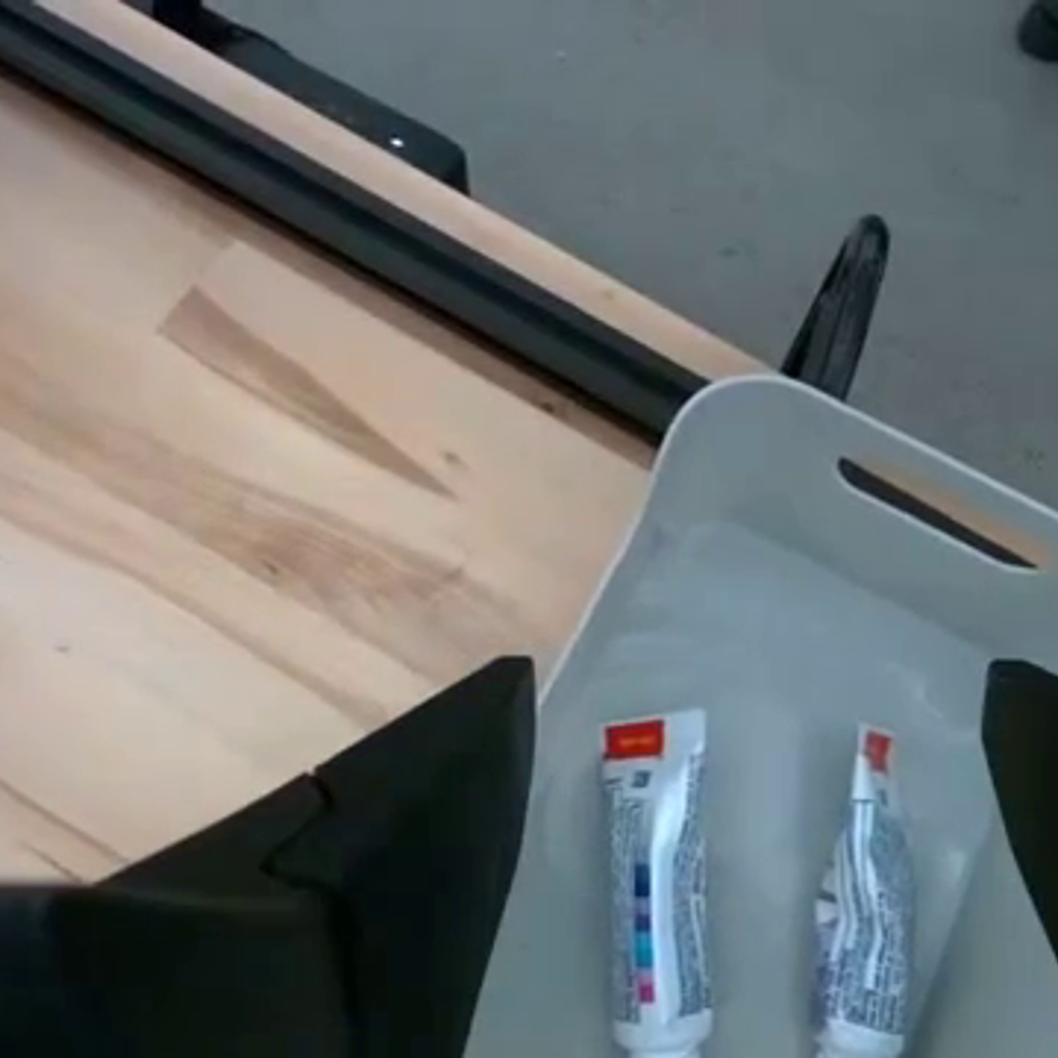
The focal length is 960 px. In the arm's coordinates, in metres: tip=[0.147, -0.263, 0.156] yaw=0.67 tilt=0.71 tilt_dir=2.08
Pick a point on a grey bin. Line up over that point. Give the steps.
Grey bin: pixel (965, 636)
Where the gripper would land: (633, 793)
Offset right in the image ≈ 0.101 m
Offset up in the image ≈ 0.049 m
Image right, in the arm's axes = (cos(yaw), sin(yaw)) = (cos(0.67), sin(0.67)) = (0.784, 0.621)
Image up, in the arm's axes = (-sin(yaw), cos(yaw)) = (-0.621, 0.784)
Move = offset right × image right + offset up × image up = 0.101 × (0.784, 0.621) + 0.049 × (-0.621, 0.784) = (0.049, 0.101) m
Goal = tip + move = (0.147, -0.263) + (0.049, 0.101) = (0.196, -0.162) m
Distance to move = √(0.049² + 0.101²) = 0.112 m
Lined up before the move (within 0.02 m)? 0.112 ≥ 0.02, so no
